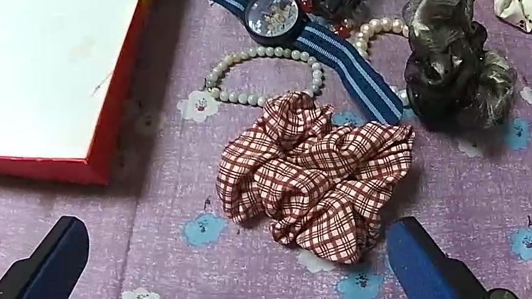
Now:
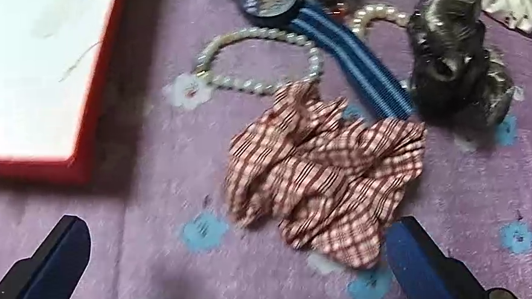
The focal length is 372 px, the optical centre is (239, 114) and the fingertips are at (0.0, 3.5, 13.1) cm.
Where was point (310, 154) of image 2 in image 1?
[298, 157]
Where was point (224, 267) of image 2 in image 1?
[219, 261]
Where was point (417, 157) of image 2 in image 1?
[402, 159]
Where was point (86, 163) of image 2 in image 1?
[103, 166]
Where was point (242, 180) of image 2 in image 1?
[230, 179]
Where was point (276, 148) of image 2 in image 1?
[263, 151]
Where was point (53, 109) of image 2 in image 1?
[77, 119]
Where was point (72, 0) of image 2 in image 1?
[99, 30]
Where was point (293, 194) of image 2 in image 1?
[275, 191]
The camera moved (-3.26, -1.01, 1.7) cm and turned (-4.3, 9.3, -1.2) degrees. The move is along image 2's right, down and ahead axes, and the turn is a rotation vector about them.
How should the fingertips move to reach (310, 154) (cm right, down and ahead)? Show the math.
Match in image 1: (298, 157)
Lens distortion: small
Without the rotation = (298, 157) rotated by (4.3, -9.3, 1.2) degrees = (236, 129)
Parallax in x = 236 - 310 = -74 px
Pixels from centre = 236 - 239 = -3 px
Depth = (focal length · move right - pixels from centre · move ahead) / parallax = (372 · (-3.26) - (-3) · 1.7) / (-74) = (-1212.72 - (-5.1)) / (-74) = -1207.62 / (-74) = 16.3 cm
Right of the camera = (x - centre x) · depth / focal length = (310 - 239) · 16.3 / 372 = 3.1 cm
Down from the camera = (y - centre y) · depth / focal length = (154 - 114) · 16.3 / 372 = 1.8 cm
Offset = (right, down, depth) - fingertips = (3.1, 1.8, 16.3) - (0.0, 3.5, 13.1) = (3.1, -1.7, 3.2) cm
Between the fingers? no
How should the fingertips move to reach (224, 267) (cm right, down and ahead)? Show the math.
Match in image 1: (219, 261)
Lens distortion: small
Without the rotation = (219, 261) rotated by (4.3, -9.3, 1.2) degrees = (156, 231)
Parallax in x = 156 - 224 = -68 px
Pixels from centre = 156 - 239 = -83 px
Depth = (focal length · move right - pixels from centre · move ahead) / parallax = (372 · (-3.26) - (-83) · 1.7) / (-68) = (-1212.72 - (-141.1)) / (-68) = -1071.62 / (-68) = 15.8 cm
Right of the camera ≈ -0.7 cm
Down from the camera ≈ 6.9 cm
Offset = (right, down, depth) - fingertips = (-0.7, 6.9, 15.8) - (0.0, 3.5, 13.1) = (-0.7, 3.4, 2.7) cm
Between the fingers? no
